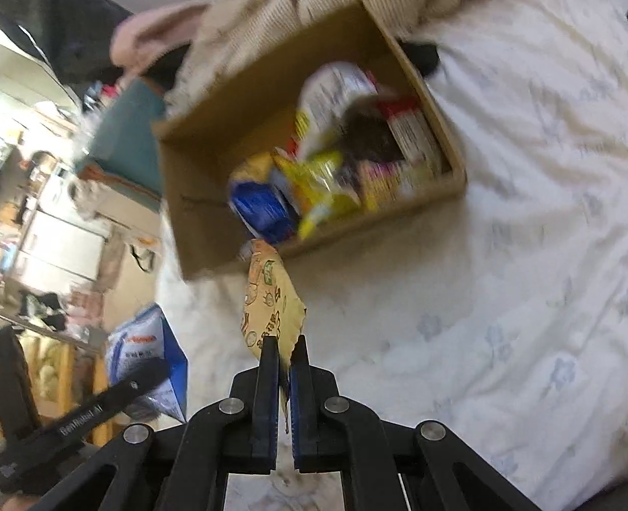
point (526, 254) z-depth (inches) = 7.9
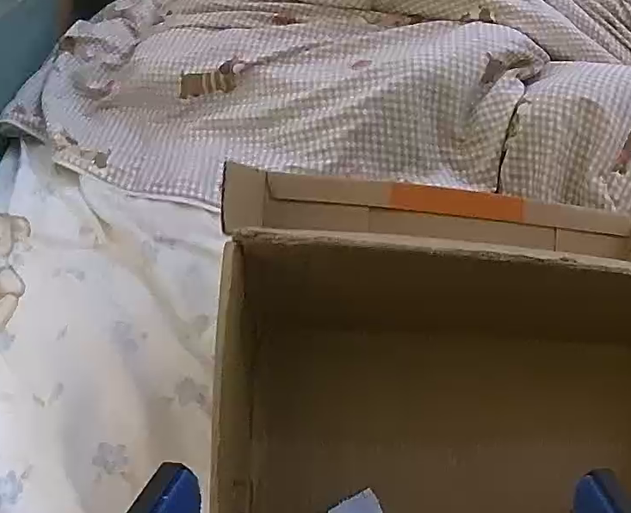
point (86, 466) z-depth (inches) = 10.7
